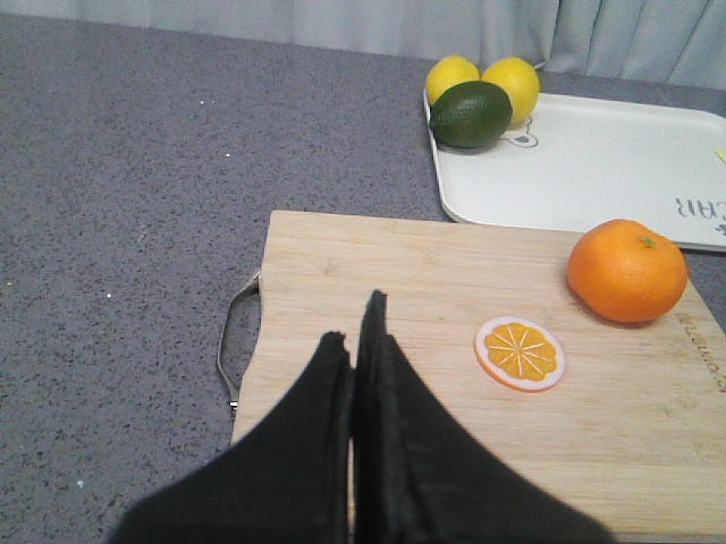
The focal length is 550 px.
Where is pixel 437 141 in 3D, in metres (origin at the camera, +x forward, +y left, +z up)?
(0.571, -0.075, 0.109)

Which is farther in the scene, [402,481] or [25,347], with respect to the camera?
[25,347]

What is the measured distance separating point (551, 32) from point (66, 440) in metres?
0.701

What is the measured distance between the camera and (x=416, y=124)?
0.611 metres

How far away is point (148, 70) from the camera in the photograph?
624 mm

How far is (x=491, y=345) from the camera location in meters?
0.361

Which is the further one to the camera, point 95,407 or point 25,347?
point 25,347

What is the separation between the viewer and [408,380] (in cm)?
9.8

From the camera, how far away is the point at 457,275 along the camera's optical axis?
41.2 centimetres

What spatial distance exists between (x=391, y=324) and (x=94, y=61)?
1.587ft

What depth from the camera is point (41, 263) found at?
15.33 inches

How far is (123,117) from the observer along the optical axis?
0.547 metres

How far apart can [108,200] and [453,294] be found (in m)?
0.283

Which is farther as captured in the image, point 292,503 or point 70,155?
point 70,155

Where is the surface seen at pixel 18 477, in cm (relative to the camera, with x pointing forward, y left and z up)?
(28.0, 17.3, -11.5)

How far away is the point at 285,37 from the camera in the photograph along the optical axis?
726 mm

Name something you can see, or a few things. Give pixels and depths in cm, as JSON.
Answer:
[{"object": "metal handle", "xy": [231, 340], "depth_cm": 36.0}]

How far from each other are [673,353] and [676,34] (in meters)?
0.547
